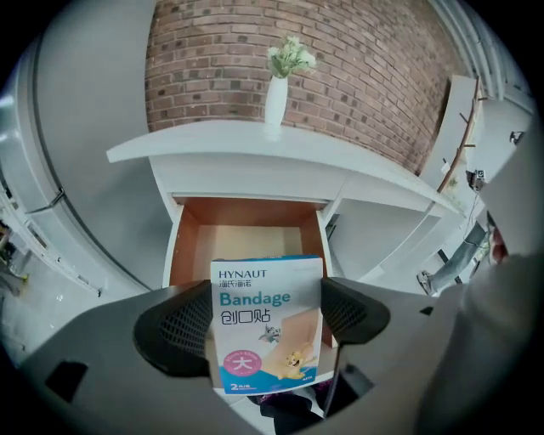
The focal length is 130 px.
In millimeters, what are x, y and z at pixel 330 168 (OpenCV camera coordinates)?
(92, -76, 178)

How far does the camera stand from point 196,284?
0.229ft

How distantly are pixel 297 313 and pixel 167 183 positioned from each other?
24.1 centimetres

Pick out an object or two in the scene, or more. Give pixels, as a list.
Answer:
- white desk (280, 140)

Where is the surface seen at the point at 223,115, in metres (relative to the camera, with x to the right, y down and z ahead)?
(-0.228, -0.509, 0.511)

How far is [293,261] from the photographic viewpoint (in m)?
0.085

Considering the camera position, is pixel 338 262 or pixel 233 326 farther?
pixel 338 262

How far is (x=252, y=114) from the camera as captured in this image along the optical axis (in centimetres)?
52.9

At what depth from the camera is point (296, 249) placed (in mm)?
324

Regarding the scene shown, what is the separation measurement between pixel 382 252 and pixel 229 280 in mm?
794

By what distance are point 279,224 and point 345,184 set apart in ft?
0.604

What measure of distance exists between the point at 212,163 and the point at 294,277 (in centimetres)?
16.7

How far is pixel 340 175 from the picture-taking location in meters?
0.189

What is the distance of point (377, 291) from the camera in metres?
0.045

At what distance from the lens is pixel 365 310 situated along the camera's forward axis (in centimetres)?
4.0

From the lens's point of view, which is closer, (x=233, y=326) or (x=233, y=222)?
(x=233, y=326)

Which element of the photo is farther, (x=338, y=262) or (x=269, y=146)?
(x=338, y=262)

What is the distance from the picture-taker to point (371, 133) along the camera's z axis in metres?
0.622
